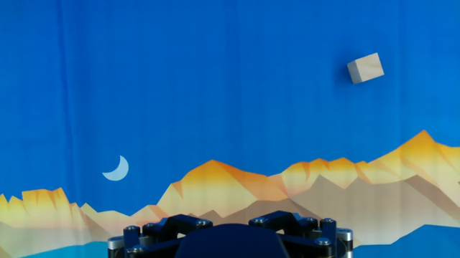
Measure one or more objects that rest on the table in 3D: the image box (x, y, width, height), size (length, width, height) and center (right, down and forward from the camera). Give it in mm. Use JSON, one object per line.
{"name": "wooden cube", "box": [347, 53, 37, 31], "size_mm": [34, 30, 29], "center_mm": [179, -79, 435]}

